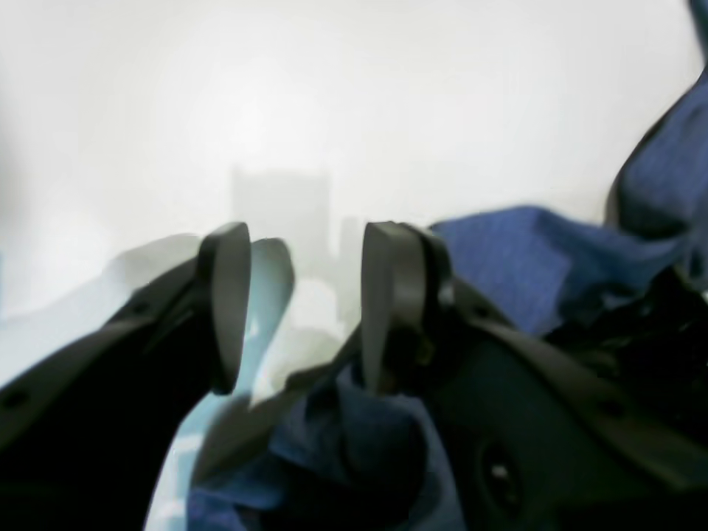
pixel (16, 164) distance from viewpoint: 110 millimetres
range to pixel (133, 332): 70 millimetres
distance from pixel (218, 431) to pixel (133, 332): 101 millimetres
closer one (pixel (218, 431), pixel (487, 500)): pixel (487, 500)
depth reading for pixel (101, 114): 118 millimetres
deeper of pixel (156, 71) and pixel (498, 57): pixel (498, 57)
